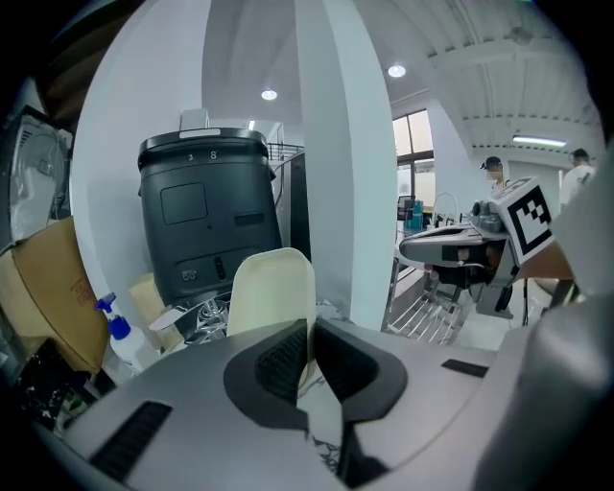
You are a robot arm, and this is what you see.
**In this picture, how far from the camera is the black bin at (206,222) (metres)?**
0.438 m

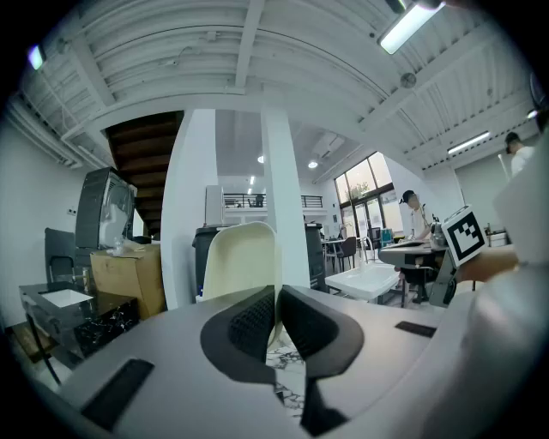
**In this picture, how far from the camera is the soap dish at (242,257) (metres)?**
0.133 m

